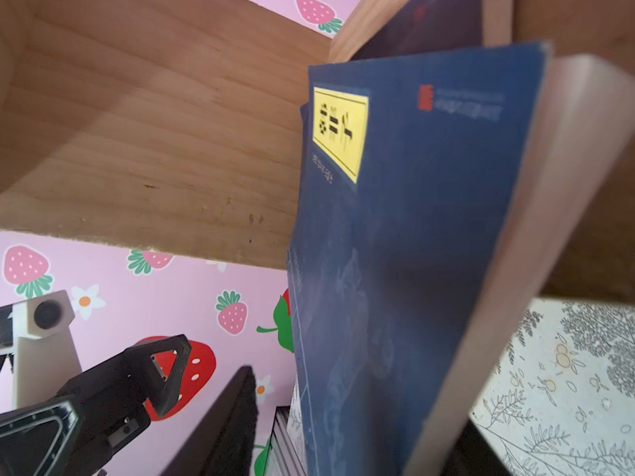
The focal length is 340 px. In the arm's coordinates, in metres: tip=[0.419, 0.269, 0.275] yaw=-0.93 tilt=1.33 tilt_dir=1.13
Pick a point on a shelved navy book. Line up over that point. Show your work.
Shelved navy book: pixel (419, 124)
Going straight down, the gripper lands at: (353, 388)
Offset right in the image ~ 0.050 m
Offset up in the image ~ 0.052 m
Image right, in the arm's axes = (cos(yaw), sin(yaw)) = (cos(-0.93), sin(-0.93)) = (0.598, -0.802)
Image up, in the arm's axes = (-sin(yaw), cos(yaw)) = (0.802, 0.598)
Move = offset right * image right + offset up * image up = 0.050 * (0.598, -0.802) + 0.052 * (0.802, 0.598) = (0.072, -0.009) m
Goal = tip + move = (0.419, 0.269) + (0.072, -0.009) = (0.491, 0.260) m
Distance to move = sqrt(0.072**2 + (-0.009)**2) = 0.073 m
Lined up already (within 0.02 m)? 0.073 >= 0.02, so no
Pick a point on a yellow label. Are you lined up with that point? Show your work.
Yellow label: pixel (338, 107)
Going straight down, the gripper lands at: (353, 388)
Offset right in the image ~ -0.004 m
Offset up in the image ~ 0.109 m
Image right, in the arm's axes = (cos(yaw), sin(yaw)) = (cos(-0.93), sin(-0.93)) = (0.598, -0.802)
Image up, in the arm's axes = (-sin(yaw), cos(yaw)) = (0.802, 0.598)
Move = offset right * image right + offset up * image up = -0.004 * (0.598, -0.802) + 0.109 * (0.802, 0.598) = (0.085, 0.068) m
Goal = tip + move = (0.419, 0.269) + (0.085, 0.068) = (0.504, 0.337) m
Distance to move = sqrt(0.085**2 + 0.068**2) = 0.109 m
Lined up (within 0.02 m)? 0.109 >= 0.02, so no
